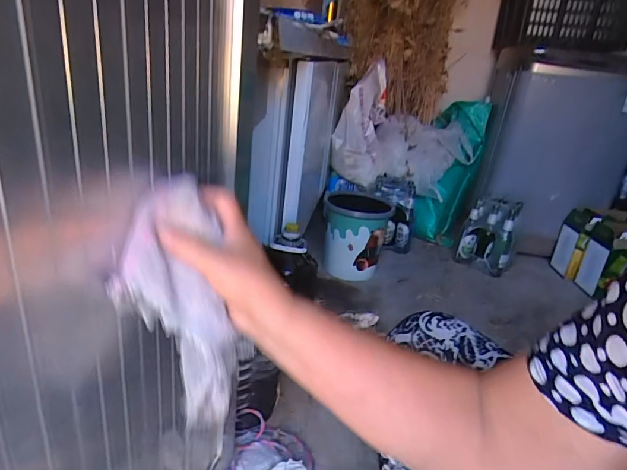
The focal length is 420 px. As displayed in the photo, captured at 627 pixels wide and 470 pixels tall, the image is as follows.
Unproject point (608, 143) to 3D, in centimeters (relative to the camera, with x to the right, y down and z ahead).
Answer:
(117.1, -36.4, 168.3)

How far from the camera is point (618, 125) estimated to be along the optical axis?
1658 millimetres

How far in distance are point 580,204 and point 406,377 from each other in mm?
1746

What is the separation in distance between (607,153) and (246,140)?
142.6cm

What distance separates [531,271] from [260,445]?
1.35 meters

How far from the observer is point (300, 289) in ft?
3.66

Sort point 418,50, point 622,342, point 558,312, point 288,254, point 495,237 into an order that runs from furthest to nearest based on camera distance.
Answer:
1. point 418,50
2. point 495,237
3. point 558,312
4. point 288,254
5. point 622,342

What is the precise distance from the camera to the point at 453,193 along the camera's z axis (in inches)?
72.43

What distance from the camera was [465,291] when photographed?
59.86 inches

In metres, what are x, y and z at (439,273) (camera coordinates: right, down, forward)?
(0.480, 0.147, 1.624)

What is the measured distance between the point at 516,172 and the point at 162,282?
164.2 cm

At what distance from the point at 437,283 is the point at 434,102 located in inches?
36.09

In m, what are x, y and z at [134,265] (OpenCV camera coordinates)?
(-0.137, 0.023, 0.324)

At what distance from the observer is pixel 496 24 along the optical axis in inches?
79.17

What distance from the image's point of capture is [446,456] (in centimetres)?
31.5

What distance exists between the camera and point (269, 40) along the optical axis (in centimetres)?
63.1

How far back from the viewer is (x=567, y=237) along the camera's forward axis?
68.40 inches

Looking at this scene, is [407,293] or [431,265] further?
[431,265]

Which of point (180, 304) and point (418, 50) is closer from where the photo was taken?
point (180, 304)

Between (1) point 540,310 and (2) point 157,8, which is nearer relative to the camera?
(2) point 157,8

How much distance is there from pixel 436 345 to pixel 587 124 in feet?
5.31

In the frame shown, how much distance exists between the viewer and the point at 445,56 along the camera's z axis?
1.96 metres

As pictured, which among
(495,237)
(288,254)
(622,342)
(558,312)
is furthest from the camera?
(495,237)
